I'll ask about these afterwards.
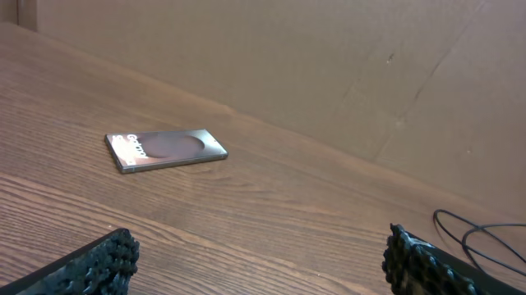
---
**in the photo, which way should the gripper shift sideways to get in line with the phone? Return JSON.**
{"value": "left"}

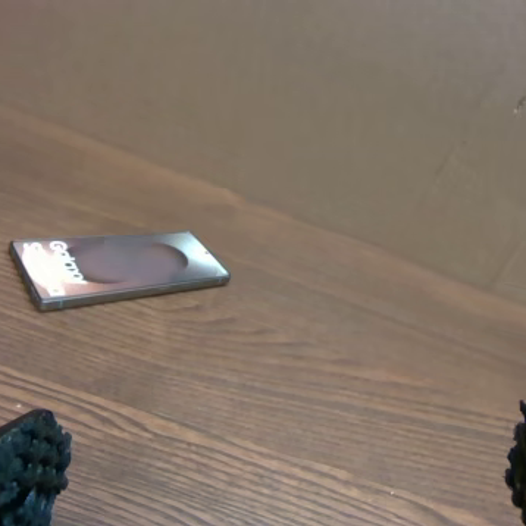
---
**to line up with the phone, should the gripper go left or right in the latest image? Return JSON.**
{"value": "left"}

